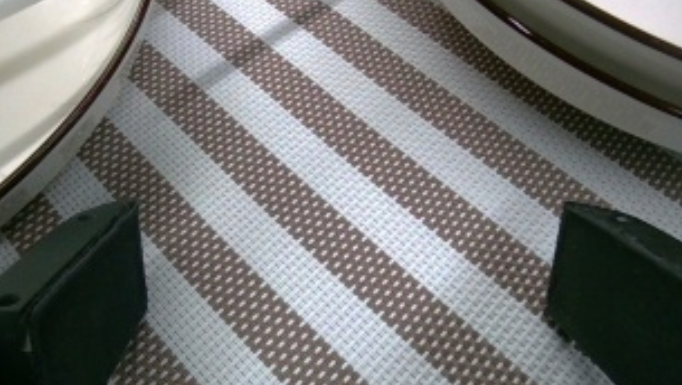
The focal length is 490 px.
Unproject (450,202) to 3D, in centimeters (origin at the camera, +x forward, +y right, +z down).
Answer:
(11.1, 2.4, 0.2)

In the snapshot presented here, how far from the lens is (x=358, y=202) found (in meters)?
0.110

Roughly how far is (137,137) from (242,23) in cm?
4.5

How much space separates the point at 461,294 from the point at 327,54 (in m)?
0.070

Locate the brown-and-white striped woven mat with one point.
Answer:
(334,267)

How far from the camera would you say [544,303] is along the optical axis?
10.2 centimetres

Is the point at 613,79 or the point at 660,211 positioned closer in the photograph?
the point at 613,79

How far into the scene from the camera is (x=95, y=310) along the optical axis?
0.219ft

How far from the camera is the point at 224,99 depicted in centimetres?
12.1

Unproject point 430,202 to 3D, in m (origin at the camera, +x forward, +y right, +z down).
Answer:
(0.111, 0.020, 0.002)

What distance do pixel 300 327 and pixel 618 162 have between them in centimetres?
8.4

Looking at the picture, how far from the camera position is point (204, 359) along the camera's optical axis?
91 millimetres

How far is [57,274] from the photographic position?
0.060 meters

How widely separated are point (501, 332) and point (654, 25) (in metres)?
0.086

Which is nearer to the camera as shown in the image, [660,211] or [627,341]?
[627,341]

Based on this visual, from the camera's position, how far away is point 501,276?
0.104 metres

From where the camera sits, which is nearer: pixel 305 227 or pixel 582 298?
pixel 582 298

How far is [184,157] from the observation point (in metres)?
0.112
